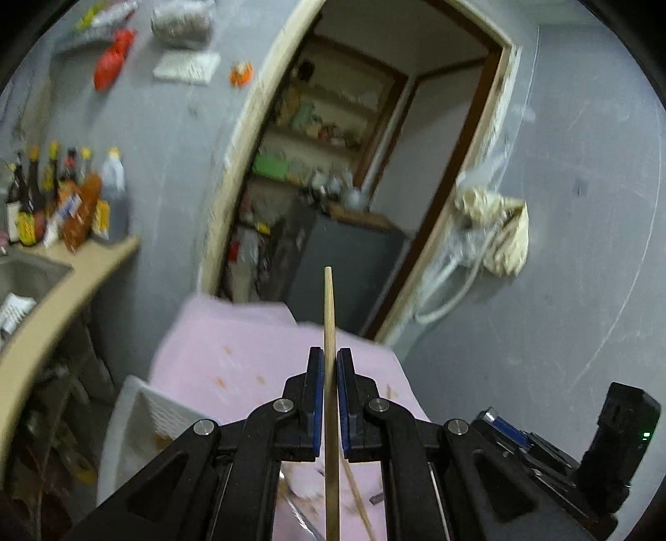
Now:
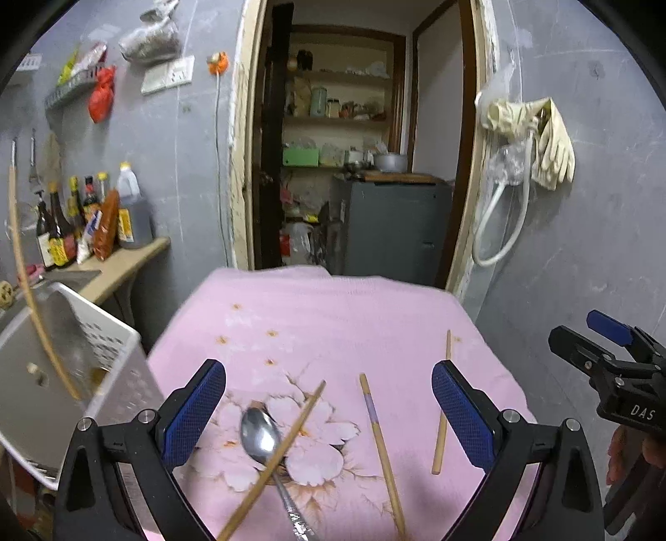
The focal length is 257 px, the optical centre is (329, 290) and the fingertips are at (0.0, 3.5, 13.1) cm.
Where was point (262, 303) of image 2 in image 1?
[249, 349]
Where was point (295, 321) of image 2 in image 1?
[277, 369]
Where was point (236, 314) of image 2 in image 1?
[228, 357]
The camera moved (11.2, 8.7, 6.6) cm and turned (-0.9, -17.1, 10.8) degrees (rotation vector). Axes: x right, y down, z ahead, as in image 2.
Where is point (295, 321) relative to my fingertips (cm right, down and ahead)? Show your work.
In image 1: (277, 369)
Lens distortion: small
Corrected for the turn = (277, 369) rotated by (0.9, 17.1, -10.8) degrees = (369, 365)
Shift in x = 369 - 295 = 74 px
Pixels from centre = 369 - 329 = 40 px
Depth = (focal length * move right - pixels from centre * move ahead) / shift = (257 * 11.2 - 40 * 6.6) / 74 = (2878.4 - 264) / 74 = 2614.4 / 74 = 35.3 cm
Right of the camera = (x - centre x) * depth / focal length = (295 - 329) * 35.3 / 257 = -4.7 cm
Down from the camera = (y - centre y) * depth / focal length = (321 - 290) * 35.3 / 257 = 4.3 cm
From the fingertips = (right, down, depth) - fingertips = (-4.7, 4.3, 35.3) - (0.0, 3.5, 13.1) = (-4.7, 0.8, 22.2) cm
Between the fingers? no
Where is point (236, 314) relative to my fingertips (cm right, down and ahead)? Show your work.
In image 1: (228, 357)
Lens distortion: small
Corrected for the turn = (228, 357) rotated by (0.9, 17.1, -10.8) degrees = (322, 358)
Shift in x = 322 - 236 = 86 px
Pixels from centre = 322 - 329 = -7 px
Depth = (focal length * move right - pixels from centre * move ahead) / shift = (257 * 11.2 - (-7) * 6.6) / 86 = (2878.4 - (-46.2)) / 86 = 2924.6 / 86 = 34.0 cm
Right of the camera ~ -13.0 cm
Down from the camera ~ 3.4 cm
From the fingertips = (right, down, depth) - fingertips = (-13.0, 3.4, 34.0) - (0.0, 3.5, 13.1) = (-13.0, -0.1, 20.9) cm
Between the fingers? no
